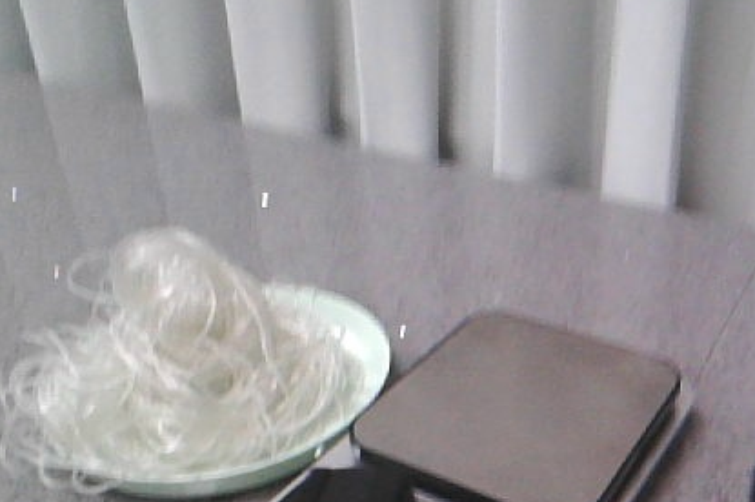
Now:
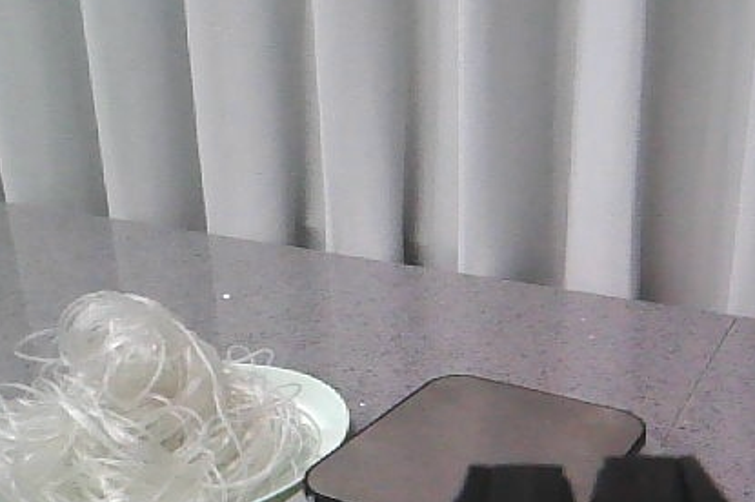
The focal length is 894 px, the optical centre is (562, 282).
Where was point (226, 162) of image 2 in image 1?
[257, 49]
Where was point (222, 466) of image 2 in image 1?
[271, 409]
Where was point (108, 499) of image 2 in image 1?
[166, 445]
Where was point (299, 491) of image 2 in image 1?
[345, 438]
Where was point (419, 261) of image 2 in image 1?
[454, 153]
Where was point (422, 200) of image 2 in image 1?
[458, 96]
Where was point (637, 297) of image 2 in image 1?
[675, 209]
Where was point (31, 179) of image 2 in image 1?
[63, 55]
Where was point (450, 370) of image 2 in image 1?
[487, 292]
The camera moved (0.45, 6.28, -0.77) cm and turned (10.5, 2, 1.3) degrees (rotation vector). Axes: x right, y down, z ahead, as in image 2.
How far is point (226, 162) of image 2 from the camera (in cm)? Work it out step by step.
Match in image 1: (257, 49)
Lens distortion: small
Corrected for the turn = (257, 49) rotated by (-10.5, -2, -1.3) degrees = (228, 223)
Parallax in y = 223 - 162 = 61 px
Pixels from centre = 223 - 282 = -59 px
Depth = (focal length * move down - pixels from centre * move ahead) / parallax = (894 * 6.28 - (-59) * (-0.77)) / 61 = (5614.32 - 45.43) / 61 = 5568.89 / 61 = 91.3 cm
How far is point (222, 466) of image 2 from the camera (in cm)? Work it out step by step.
Match in image 1: (271, 409)
Lens distortion: small
Corrected for the turn = (271, 409) rotated by (-10.5, -2, -1.3) degrees = (227, 593)
Parallax in y = 593 - 466 = 127 px
Pixels from centre = 593 - 282 = 311 px
Depth = (focal length * move down - pixels from centre * move ahead) / parallax = (894 * 6.28 - 311 * (-0.77)) / 127 = (5614.32 - (-239.47)) / 127 = 5853.79 / 127 = 46.1 cm
